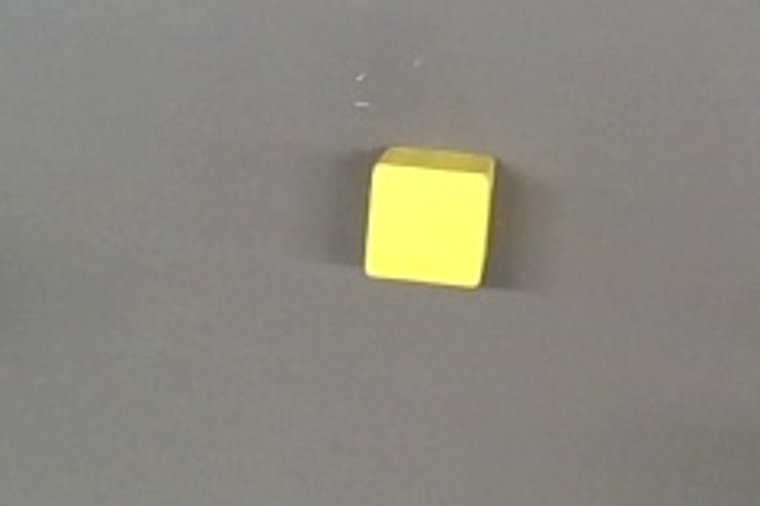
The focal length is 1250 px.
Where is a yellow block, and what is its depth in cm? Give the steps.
Location: (434, 216)
Edges: (368, 210), (495, 223)
Apparent span = √((495 − 368)² + (223 − 210)²) = 128 px
Real span ≈ 5.4 cm
Distance = focal length × real span ÷ apparent span = 1250 × 5.4 ÷ 128 = 52.7 cm
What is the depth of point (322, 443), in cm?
60.0
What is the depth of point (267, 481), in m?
0.605
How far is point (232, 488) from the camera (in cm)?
60.8
